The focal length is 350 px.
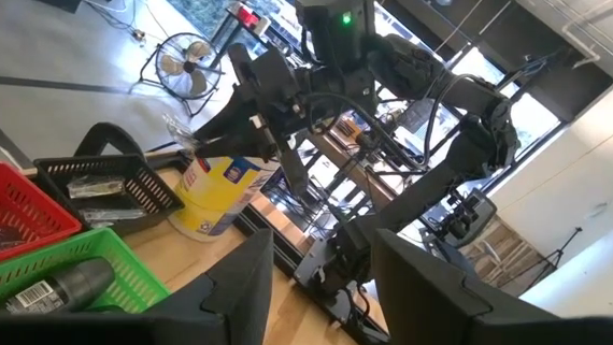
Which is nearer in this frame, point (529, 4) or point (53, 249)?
point (53, 249)

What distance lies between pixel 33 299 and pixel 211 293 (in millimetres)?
314

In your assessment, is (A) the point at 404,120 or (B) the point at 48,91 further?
(A) the point at 404,120

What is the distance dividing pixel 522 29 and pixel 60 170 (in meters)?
4.346

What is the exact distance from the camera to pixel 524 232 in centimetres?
375.0

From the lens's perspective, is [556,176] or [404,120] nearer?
[404,120]

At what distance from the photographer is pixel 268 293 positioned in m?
0.092

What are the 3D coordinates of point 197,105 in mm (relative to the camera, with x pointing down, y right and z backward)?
(-598, -983, -3125)

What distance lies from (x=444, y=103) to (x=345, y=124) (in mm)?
1730

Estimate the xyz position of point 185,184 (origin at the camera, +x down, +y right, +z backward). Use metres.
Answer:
(0.018, -0.179, -0.509)

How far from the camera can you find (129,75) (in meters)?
2.819

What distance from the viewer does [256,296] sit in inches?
2.95

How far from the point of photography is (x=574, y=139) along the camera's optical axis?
11.842ft

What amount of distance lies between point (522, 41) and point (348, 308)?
13.239ft

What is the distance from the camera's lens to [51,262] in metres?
0.308

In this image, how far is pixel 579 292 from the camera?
337.4 centimetres

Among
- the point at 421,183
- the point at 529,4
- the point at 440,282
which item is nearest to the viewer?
the point at 440,282

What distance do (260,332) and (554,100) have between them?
4.470m

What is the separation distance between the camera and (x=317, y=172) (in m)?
3.103

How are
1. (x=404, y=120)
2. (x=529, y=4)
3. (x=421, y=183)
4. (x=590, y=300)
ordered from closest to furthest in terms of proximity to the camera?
1. (x=421, y=183)
2. (x=404, y=120)
3. (x=590, y=300)
4. (x=529, y=4)

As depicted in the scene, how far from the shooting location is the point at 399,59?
1.227ft

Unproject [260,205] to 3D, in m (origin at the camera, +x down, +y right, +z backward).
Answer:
(0.073, -0.100, -0.761)

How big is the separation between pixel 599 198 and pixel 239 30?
14.054ft
